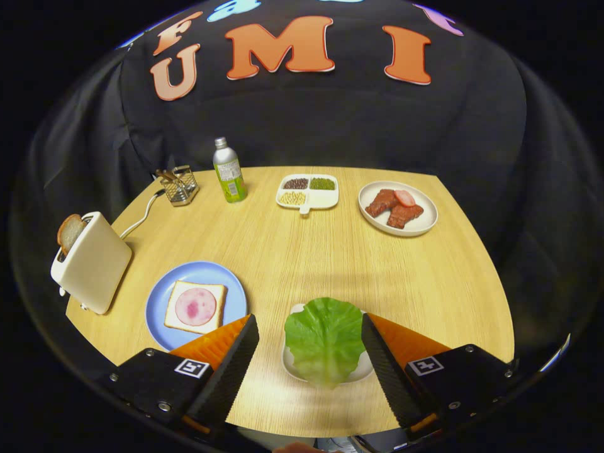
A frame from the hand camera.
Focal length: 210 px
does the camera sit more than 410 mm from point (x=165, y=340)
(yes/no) no
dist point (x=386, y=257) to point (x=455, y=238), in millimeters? 198 mm
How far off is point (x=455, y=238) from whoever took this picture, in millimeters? 385 mm
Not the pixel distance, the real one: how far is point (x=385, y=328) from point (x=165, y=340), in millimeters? 346 mm
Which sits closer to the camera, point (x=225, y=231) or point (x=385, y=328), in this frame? point (x=385, y=328)
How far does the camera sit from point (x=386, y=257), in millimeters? 370 mm
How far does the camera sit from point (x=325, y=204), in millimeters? 487 mm
